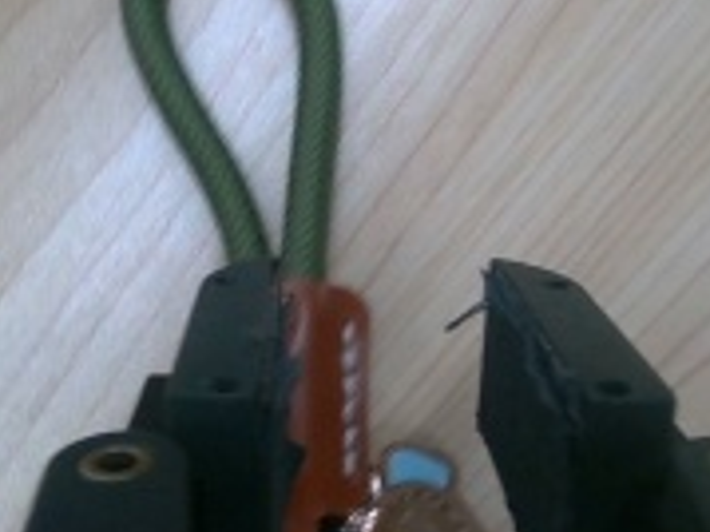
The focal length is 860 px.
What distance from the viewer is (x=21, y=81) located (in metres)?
0.140

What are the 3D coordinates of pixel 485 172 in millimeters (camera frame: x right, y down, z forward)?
(21, -15, 143)

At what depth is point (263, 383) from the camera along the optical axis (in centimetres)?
8.2

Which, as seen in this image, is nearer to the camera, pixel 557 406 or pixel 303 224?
pixel 557 406

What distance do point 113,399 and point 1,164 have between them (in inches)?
1.64

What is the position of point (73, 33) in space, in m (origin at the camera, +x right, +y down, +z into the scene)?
(-0.045, -0.037, 0.141)

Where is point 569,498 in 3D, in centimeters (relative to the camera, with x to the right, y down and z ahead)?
(2.0, 2.2, 8.0)

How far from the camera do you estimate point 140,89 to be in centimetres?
14.1

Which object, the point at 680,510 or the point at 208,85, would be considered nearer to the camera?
the point at 680,510

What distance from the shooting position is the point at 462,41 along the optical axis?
145 mm

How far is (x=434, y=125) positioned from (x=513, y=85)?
0.015 metres

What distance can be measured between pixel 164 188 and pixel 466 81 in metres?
0.052

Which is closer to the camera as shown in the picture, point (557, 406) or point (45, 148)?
point (557, 406)

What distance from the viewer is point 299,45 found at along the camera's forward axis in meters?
0.143

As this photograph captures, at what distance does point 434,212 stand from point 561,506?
0.068 meters

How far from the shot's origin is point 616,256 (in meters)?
0.143

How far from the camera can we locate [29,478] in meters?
0.134

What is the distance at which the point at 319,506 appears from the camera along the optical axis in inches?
4.54

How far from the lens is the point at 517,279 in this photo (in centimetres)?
10.3

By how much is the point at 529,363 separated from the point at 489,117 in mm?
63
